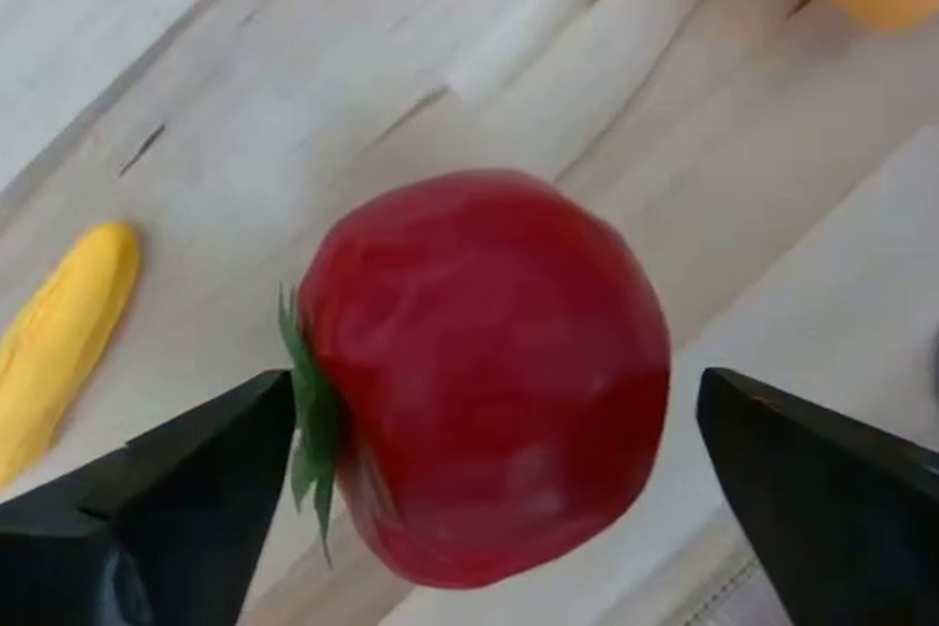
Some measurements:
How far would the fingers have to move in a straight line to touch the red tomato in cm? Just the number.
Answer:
3.3
